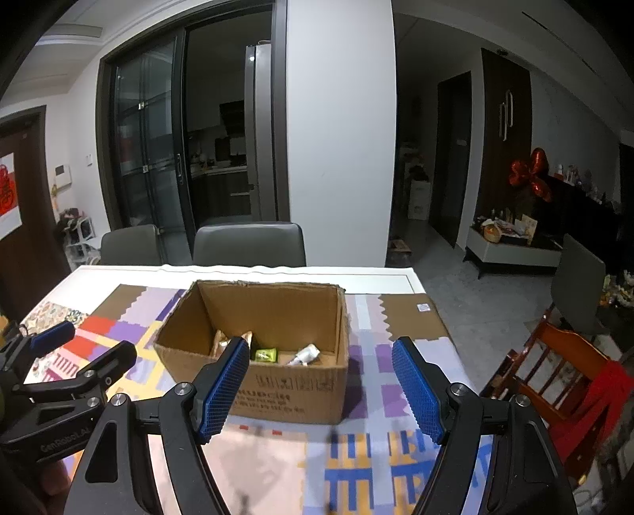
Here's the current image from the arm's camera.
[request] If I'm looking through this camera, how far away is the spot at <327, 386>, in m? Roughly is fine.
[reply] 0.23 meters
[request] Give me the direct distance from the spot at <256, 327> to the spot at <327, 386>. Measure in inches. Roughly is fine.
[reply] 8 inches
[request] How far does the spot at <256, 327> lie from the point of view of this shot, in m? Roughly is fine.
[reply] 0.39 meters
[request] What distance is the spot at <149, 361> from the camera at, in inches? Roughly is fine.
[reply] 15 inches
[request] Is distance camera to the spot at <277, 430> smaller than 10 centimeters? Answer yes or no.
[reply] no
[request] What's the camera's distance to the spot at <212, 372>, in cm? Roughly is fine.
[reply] 8 centimeters
